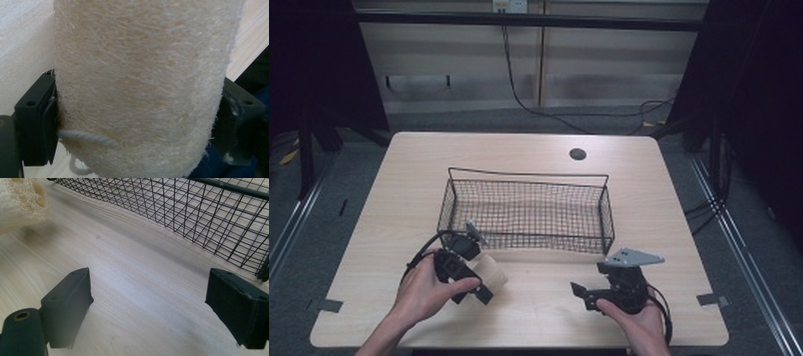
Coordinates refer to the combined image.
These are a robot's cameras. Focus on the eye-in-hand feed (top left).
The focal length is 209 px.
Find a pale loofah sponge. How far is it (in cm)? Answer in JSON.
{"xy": [143, 63], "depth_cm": 5.5}
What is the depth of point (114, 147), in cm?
6.4
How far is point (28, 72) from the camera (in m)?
0.13
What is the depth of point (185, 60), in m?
0.06
